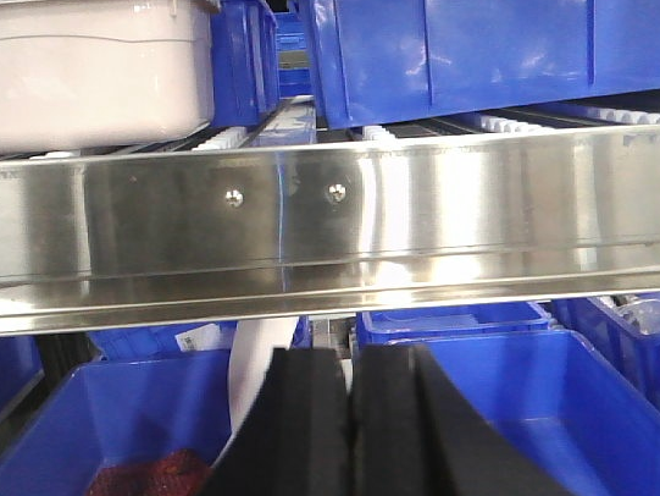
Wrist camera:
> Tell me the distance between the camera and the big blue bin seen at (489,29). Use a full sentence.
The depth of the big blue bin seen at (489,29) is 64.4 cm.
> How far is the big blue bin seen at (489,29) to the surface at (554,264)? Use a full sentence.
A string stretched from the big blue bin seen at (489,29) to the surface at (554,264) would measure 38.6 cm.
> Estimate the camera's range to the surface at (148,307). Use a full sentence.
The surface at (148,307) has a depth from the camera of 35.4 cm.
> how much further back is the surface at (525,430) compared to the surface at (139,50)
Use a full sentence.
Along the viewing axis, the surface at (525,430) lies beyond the surface at (139,50) by 46.7 cm.
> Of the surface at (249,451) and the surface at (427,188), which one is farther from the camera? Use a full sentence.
Ranking the surface at (427,188) and the surface at (249,451) by depth, the farther comes out as the surface at (427,188).
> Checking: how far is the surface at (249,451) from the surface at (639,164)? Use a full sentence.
The estimated distance from the surface at (639,164) to the surface at (249,451) is 30.8 cm.
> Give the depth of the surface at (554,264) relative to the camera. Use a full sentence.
From the viewpoint of this photo, the surface at (554,264) is 35.0 cm away.
